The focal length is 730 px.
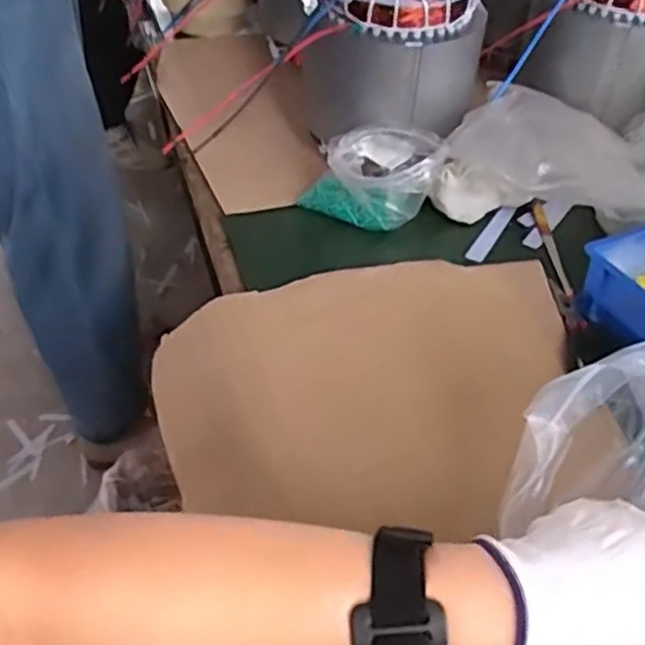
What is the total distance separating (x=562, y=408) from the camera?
0.38 meters

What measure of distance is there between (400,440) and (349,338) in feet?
0.30

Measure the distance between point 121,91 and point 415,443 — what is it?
6.524ft

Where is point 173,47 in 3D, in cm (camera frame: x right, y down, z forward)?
(-17.7, -32.8, 90.0)

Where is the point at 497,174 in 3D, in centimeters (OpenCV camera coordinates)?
(14.9, -12.5, 61.9)

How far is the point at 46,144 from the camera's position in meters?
0.95

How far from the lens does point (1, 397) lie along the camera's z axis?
155.4cm

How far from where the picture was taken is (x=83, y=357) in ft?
3.67

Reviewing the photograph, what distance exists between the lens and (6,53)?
2.812ft

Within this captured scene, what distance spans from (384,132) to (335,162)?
52mm

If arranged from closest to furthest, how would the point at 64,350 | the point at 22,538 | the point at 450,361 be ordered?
the point at 22,538 → the point at 450,361 → the point at 64,350

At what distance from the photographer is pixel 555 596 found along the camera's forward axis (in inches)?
11.17

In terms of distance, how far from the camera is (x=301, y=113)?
0.70 metres

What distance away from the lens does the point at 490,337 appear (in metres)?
0.53

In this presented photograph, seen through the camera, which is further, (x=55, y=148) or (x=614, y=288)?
(x=55, y=148)

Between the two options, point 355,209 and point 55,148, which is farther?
point 55,148

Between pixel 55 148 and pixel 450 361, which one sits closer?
pixel 450 361

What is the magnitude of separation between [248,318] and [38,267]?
0.61 metres

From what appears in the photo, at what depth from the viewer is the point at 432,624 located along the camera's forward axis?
26.8 cm

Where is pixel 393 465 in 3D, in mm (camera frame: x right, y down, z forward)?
(46, 92, 464)

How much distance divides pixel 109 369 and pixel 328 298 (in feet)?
2.22

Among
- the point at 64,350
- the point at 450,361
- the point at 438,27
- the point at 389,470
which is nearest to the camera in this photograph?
the point at 389,470

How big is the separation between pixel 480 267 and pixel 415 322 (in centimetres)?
8.0
